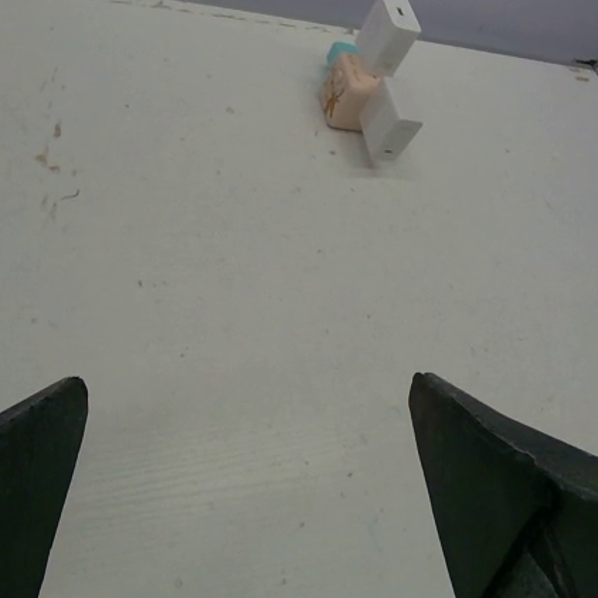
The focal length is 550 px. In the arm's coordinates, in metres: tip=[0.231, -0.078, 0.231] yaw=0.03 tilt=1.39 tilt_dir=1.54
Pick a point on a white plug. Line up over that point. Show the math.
White plug: at (388, 119)
Going straight down, the gripper lands at: (144, 514)
Error right in the image ≈ 0.174 m
Error up in the image ≈ 0.339 m
Image right, in the arm's axes = (cos(yaw), sin(yaw)) = (cos(0.03), sin(0.03)) = (1.000, 0.030)
Image up, in the arm's axes = (-sin(yaw), cos(yaw)) = (-0.030, 1.000)
Move = error right · image right + error up · image up = 0.174 · (1.000, 0.030) + 0.339 · (-0.030, 1.000) = (0.164, 0.344) m
Target = tip + move = (0.231, -0.078) + (0.164, 0.344) = (0.395, 0.266) m
Distance to move = √(0.164² + 0.344²) = 0.381 m
Lined up before moving (within 0.02 m)? 0.381 ≥ 0.02, so no
